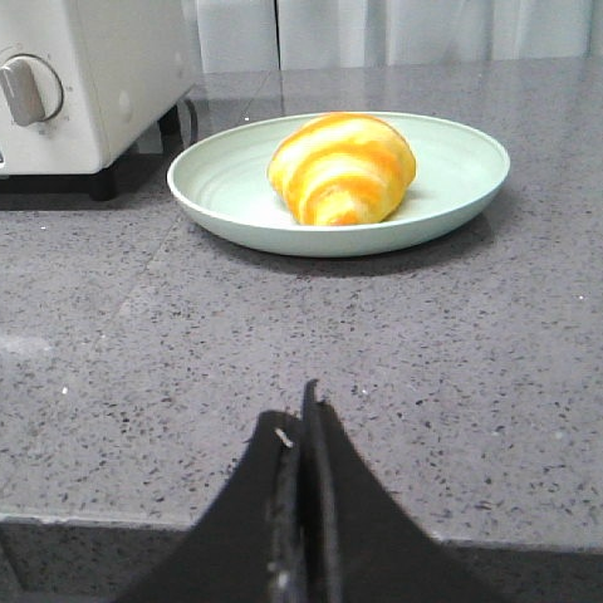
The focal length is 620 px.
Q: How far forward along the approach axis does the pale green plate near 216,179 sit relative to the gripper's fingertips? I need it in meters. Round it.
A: 0.30 meters
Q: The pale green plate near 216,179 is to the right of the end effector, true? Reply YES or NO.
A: NO
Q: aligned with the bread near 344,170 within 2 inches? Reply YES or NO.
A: YES
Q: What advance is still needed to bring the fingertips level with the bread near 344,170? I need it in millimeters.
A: 221 millimeters
